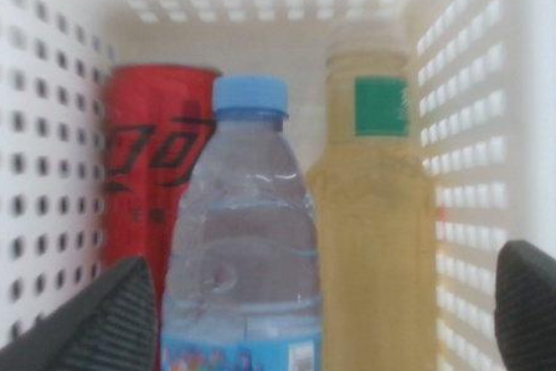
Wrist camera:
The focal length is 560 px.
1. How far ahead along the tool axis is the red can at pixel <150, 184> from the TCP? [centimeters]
13.5 centimeters
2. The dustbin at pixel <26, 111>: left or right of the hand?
left
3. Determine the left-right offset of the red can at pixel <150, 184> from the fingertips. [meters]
0.078 meters to the left
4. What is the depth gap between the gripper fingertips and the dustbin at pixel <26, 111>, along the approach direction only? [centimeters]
10.9 centimeters
